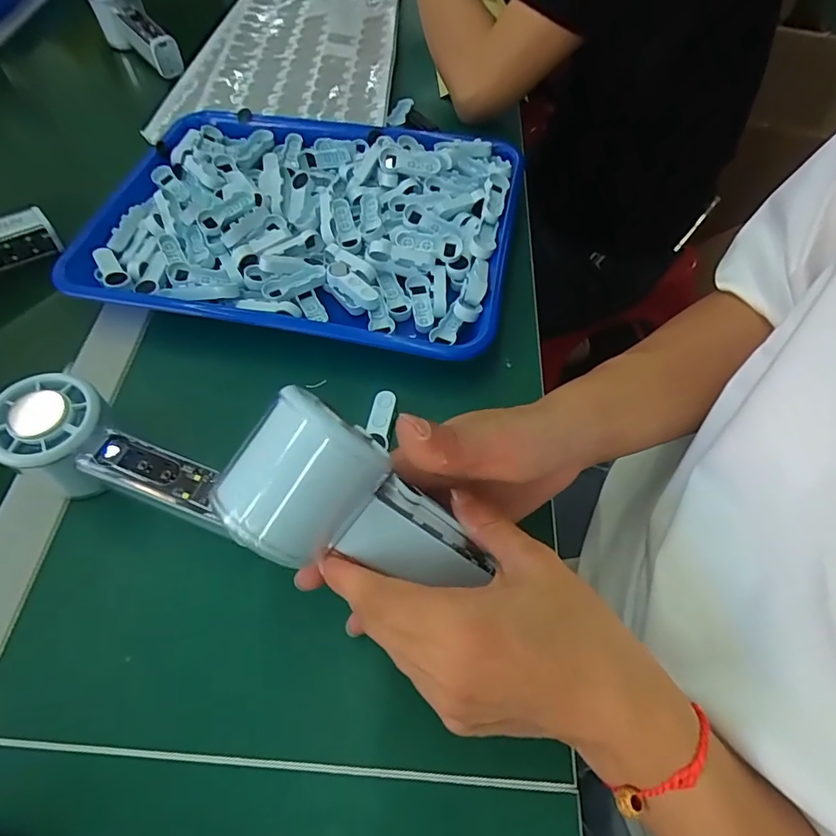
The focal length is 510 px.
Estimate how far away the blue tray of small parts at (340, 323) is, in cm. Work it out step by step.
Opposite edges: (64, 249), (498, 323)
Actual size: about 36.0 cm
Size in the image = sqrt((498 - 64)^2 + (323 - 249)^2) = 440 px
Depth = focal length * actual size / size in the image = 510 * 36.0 / 440 = 41.7 cm
